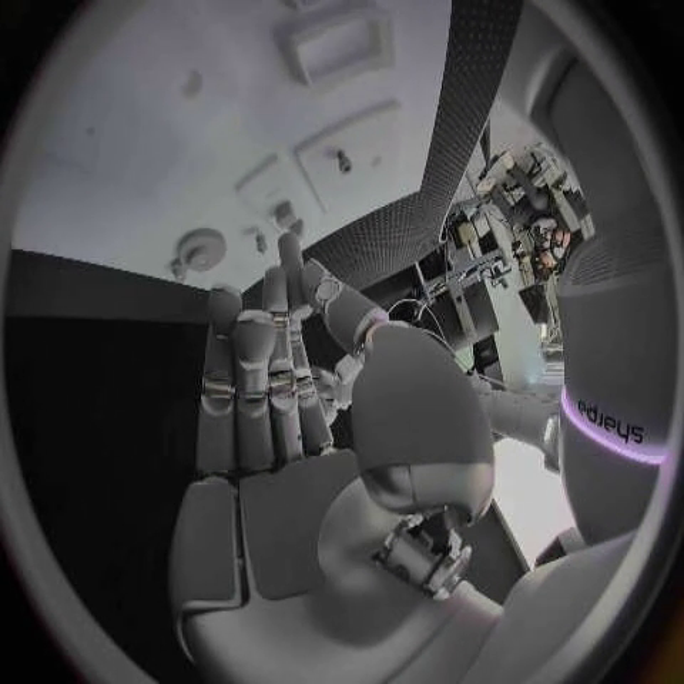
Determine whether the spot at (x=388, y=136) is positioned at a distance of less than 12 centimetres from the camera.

No.

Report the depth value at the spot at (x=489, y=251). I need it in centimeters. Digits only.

115

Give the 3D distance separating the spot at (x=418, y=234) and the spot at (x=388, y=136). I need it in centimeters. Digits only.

33

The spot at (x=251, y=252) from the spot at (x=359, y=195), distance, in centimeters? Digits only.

18

